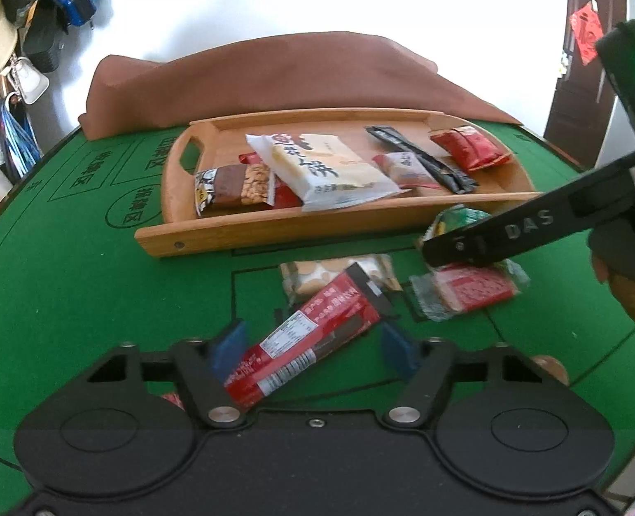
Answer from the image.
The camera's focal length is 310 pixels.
Input: Work out how far the long red stick sachet at (314, 342) is from the camera's viewpoint.
Output: 15 cm
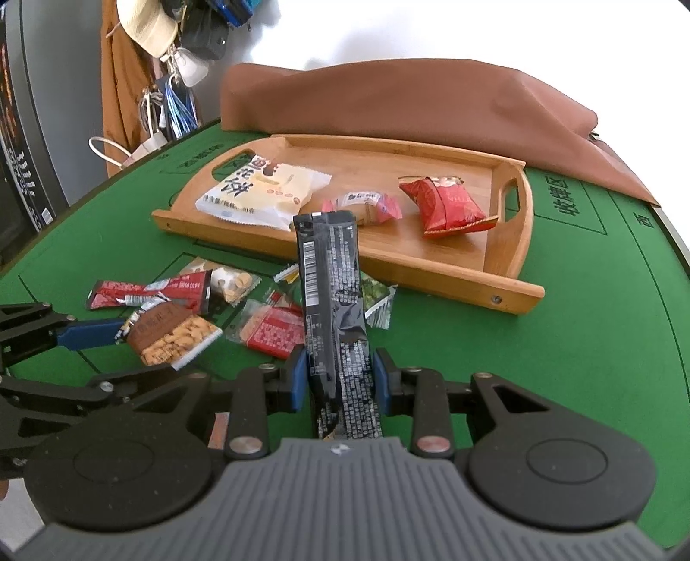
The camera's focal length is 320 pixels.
Input: Work out how far the red pouch at (449, 204) is from the camera's viewpoint.
Output: 24 cm
